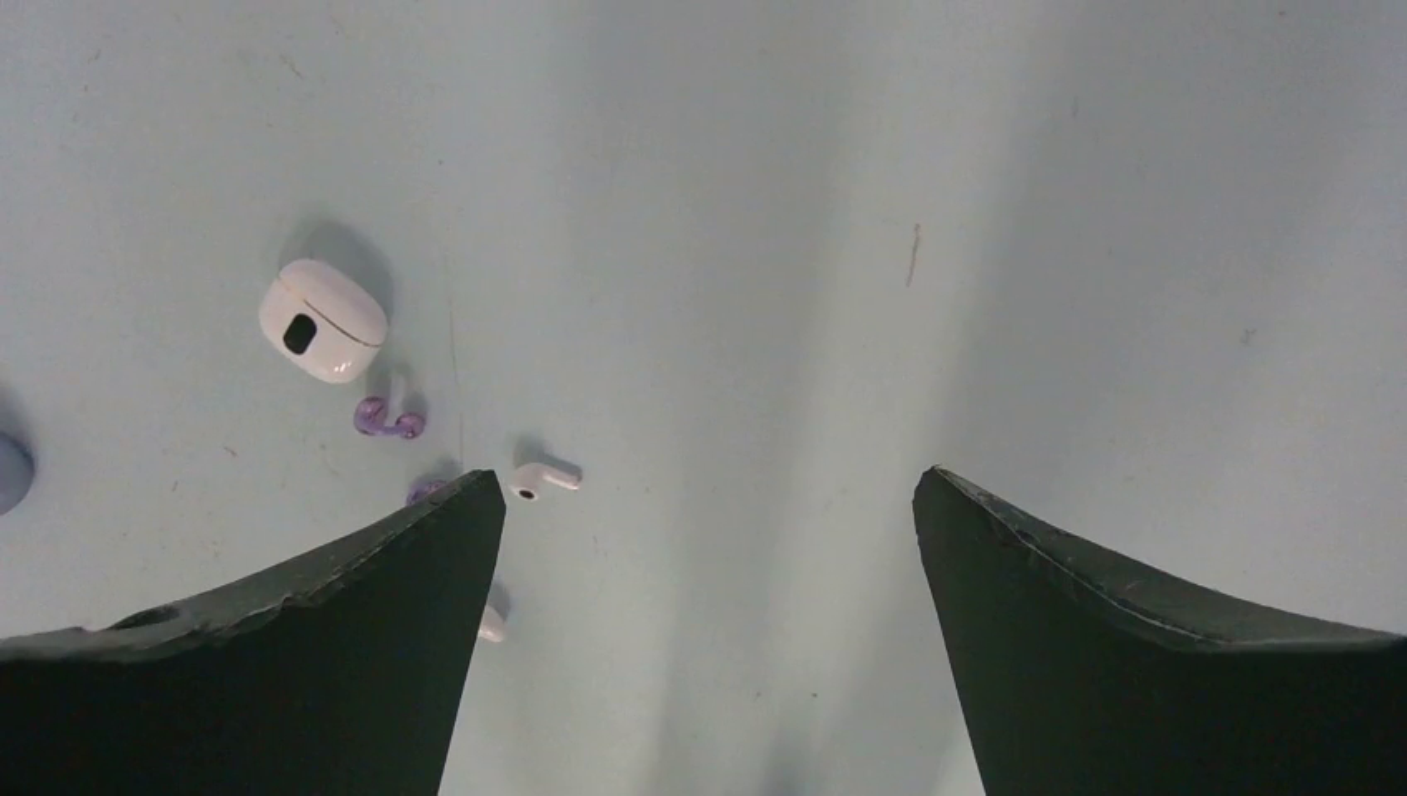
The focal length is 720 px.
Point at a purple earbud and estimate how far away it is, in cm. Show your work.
Location: (369, 422)
Opposite edges: (355, 410), (421, 432)
Size in the image = √((421 − 355)² + (432 − 410)²) = 70 px
Real size ≈ 3.1 cm
Distance = focal length × real size ÷ size in the image = 720 × 3.1 ÷ 70 = 31.9 cm
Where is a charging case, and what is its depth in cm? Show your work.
Location: (319, 315)
Opposite edges: (271, 285), (374, 357)
Size in the image = √((374 − 271)² + (357 − 285)²) = 126 px
Real size ≈ 5.4 cm
Distance = focal length × real size ÷ size in the image = 720 × 5.4 ÷ 126 = 30.9 cm
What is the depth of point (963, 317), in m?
0.30
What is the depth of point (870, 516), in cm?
31.9
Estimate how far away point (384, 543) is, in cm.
10.0
